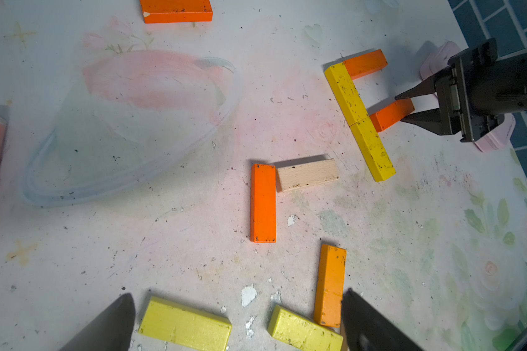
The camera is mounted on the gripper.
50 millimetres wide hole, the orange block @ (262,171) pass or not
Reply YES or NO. YES
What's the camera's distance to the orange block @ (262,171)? 259 millimetres
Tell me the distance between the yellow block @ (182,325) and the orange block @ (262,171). 173 millimetres
